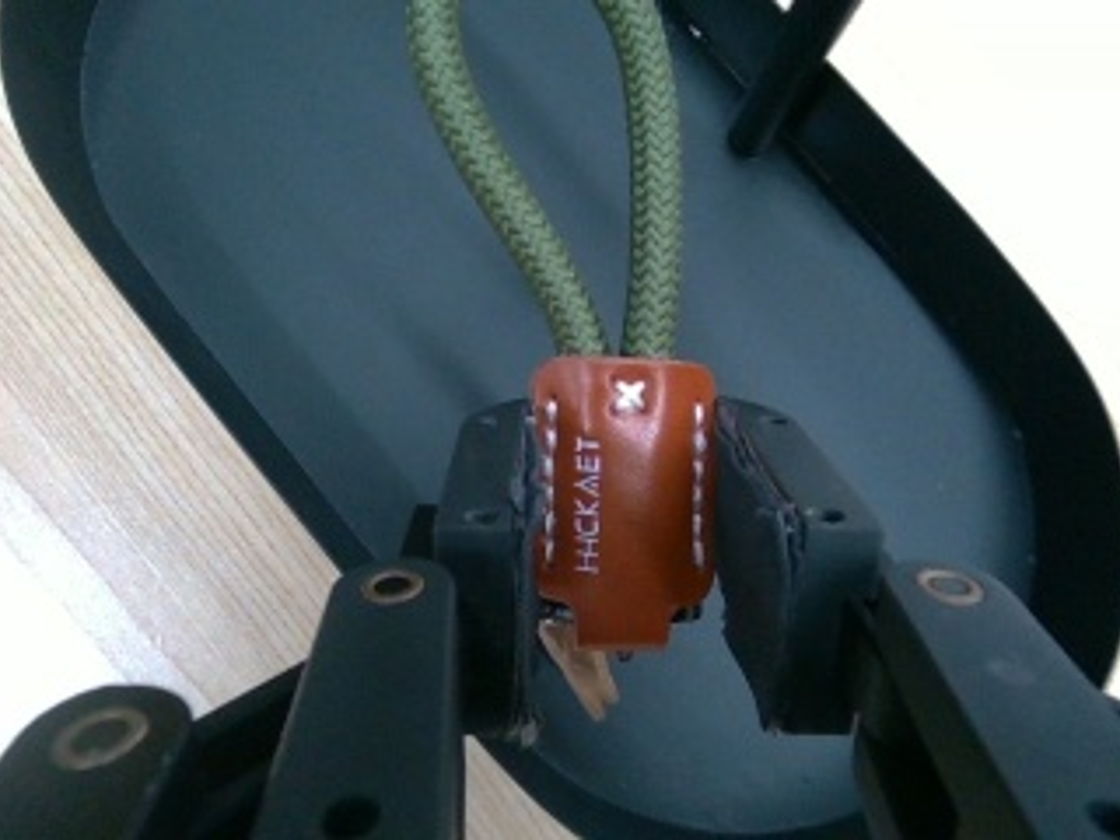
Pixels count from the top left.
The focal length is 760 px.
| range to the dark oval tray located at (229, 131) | 19.4 centimeters |
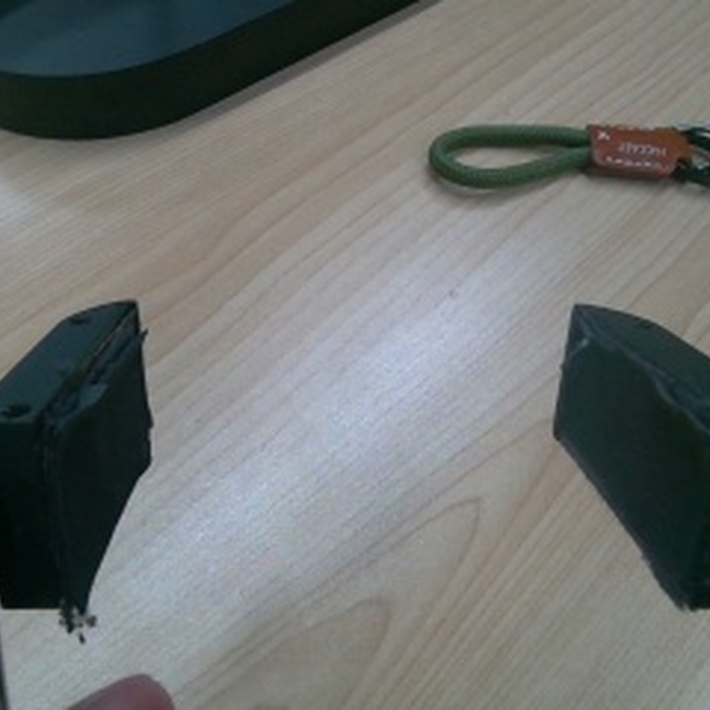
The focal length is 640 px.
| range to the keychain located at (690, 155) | 24.6 centimeters |
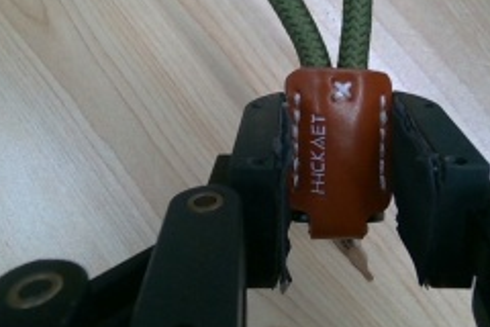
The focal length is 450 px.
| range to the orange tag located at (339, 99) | 8.2 centimeters |
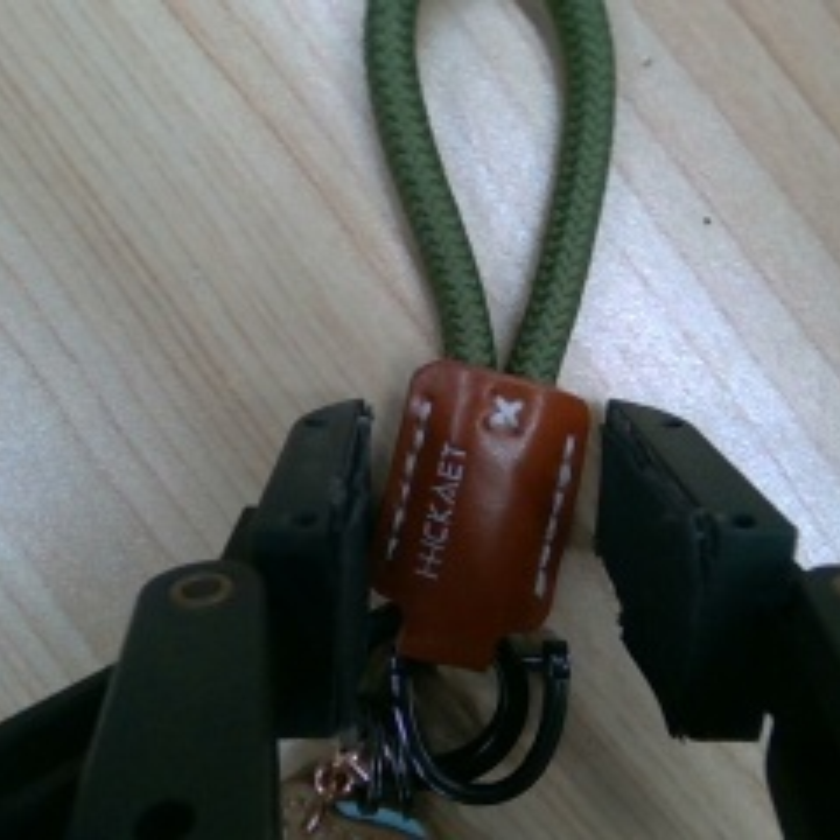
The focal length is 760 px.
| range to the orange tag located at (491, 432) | 9.7 centimeters |
